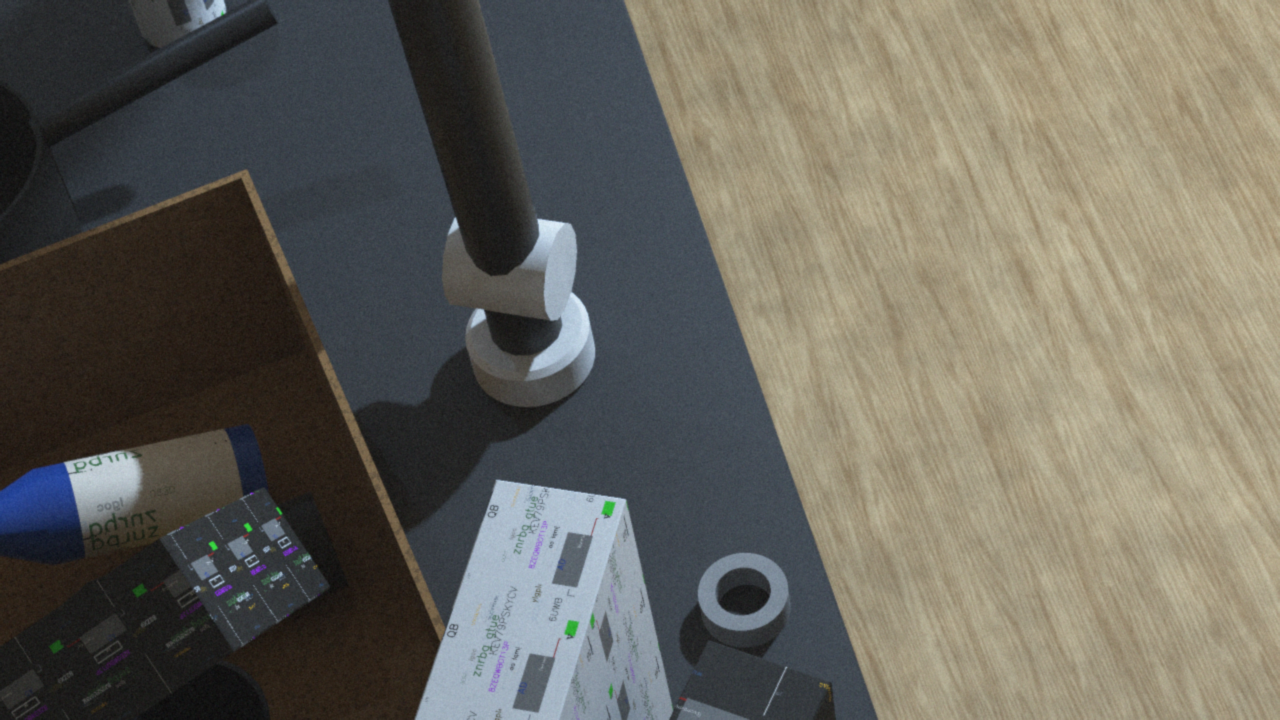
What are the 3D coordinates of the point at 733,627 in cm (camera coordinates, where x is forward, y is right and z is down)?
(137.8, 5.3, 15.1)

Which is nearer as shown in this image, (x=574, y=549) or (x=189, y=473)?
(x=574, y=549)

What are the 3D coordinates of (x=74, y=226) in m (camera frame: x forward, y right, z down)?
(1.624, -0.377, -0.089)

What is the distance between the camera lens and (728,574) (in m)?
1.403

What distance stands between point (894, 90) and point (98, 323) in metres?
1.191

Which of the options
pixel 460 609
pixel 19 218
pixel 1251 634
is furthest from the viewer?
pixel 1251 634

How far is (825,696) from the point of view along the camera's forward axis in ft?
3.699

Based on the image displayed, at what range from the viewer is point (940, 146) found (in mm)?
2420

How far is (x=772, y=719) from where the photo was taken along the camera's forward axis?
1122 mm

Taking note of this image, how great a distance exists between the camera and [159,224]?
56.11 inches

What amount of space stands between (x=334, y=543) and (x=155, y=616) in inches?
13.18

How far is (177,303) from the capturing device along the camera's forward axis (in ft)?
4.854

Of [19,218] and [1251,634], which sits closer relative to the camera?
[19,218]

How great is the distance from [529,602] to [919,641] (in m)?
1.056

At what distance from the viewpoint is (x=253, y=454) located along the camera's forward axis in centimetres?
142.3

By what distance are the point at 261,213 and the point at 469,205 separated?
0.412 feet

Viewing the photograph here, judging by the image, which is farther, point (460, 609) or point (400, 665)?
point (400, 665)

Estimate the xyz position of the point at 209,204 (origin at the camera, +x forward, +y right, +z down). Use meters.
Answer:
(1.429, -0.252, -0.091)

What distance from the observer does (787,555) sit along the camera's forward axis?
1.424 meters

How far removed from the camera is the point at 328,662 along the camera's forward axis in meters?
1.415

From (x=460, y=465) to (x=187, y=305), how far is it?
0.631ft

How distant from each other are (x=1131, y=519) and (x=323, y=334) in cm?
86.7

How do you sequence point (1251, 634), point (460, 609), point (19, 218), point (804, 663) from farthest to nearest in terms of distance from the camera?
point (1251, 634) → point (19, 218) → point (804, 663) → point (460, 609)
